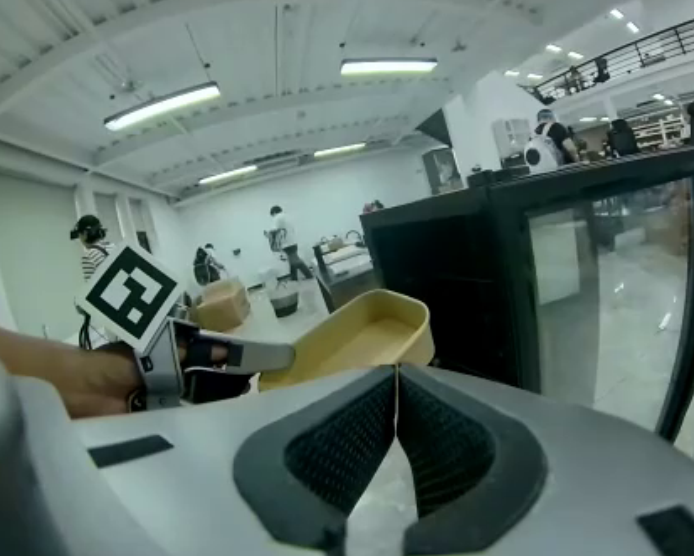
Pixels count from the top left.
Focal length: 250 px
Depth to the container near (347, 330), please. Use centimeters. 30.3 centimeters
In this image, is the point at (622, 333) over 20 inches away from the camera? No
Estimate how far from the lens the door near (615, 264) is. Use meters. 0.213 meters
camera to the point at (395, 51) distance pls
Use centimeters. 232.7 centimeters
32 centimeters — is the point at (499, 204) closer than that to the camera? Yes
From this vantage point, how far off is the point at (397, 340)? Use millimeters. 272 millimeters
